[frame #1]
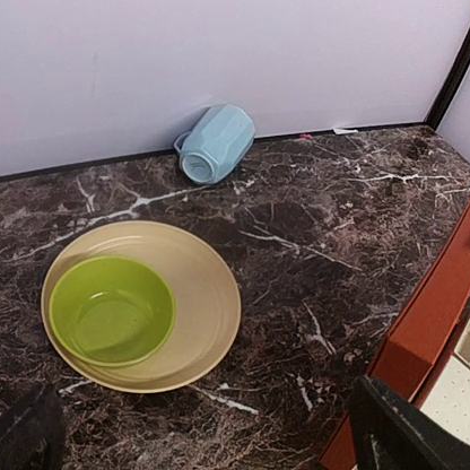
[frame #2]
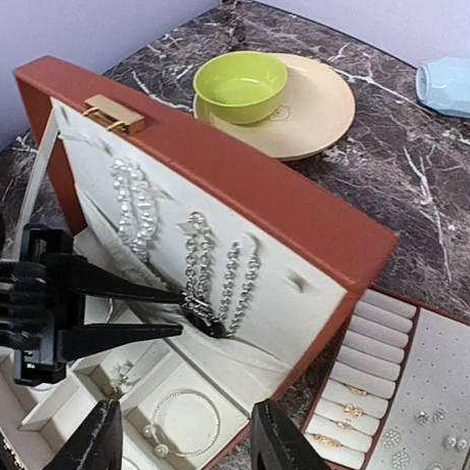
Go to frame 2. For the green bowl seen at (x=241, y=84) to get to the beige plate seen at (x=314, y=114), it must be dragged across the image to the right.
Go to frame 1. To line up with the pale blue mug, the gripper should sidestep right.
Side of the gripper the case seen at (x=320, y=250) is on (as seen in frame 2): right
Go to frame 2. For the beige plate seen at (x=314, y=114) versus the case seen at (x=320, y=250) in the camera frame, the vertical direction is up.
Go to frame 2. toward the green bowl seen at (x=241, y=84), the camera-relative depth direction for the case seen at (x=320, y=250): farther
